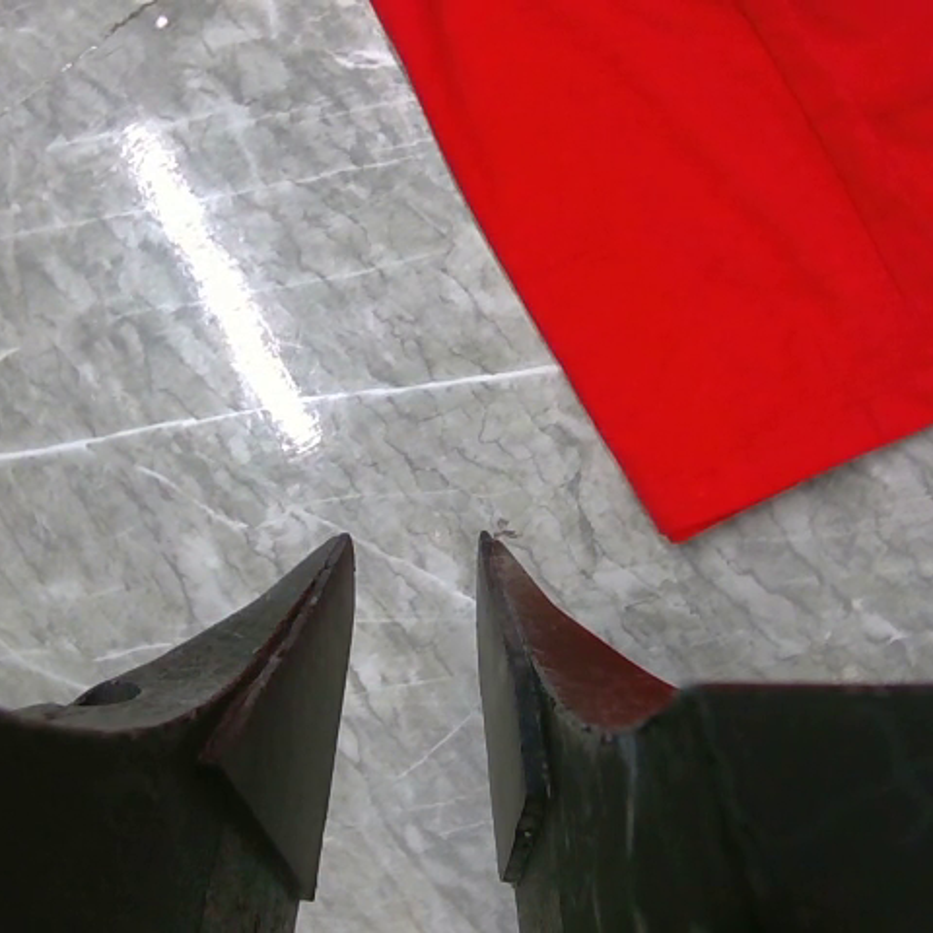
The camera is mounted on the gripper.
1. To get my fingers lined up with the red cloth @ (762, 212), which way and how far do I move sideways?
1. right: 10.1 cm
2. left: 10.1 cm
1
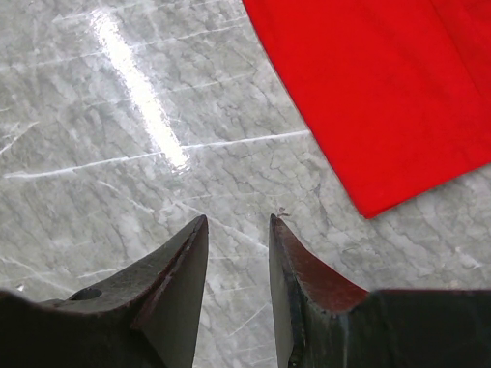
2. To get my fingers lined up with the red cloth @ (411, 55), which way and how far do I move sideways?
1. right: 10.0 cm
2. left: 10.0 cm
1
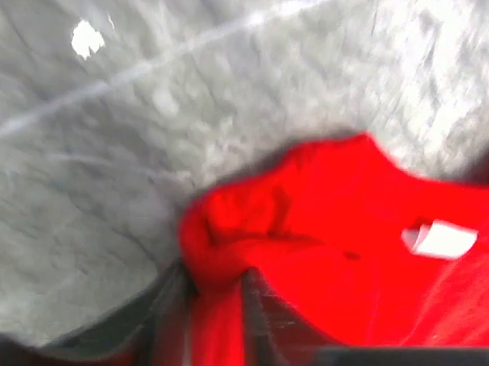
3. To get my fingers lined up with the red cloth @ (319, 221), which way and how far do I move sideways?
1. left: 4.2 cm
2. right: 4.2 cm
2
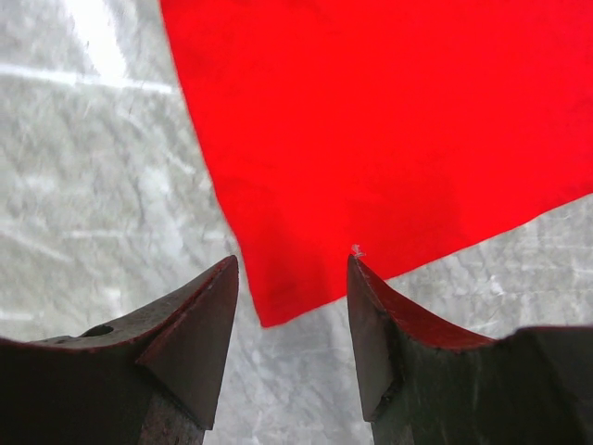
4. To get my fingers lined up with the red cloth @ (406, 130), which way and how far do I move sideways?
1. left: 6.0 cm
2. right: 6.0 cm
2
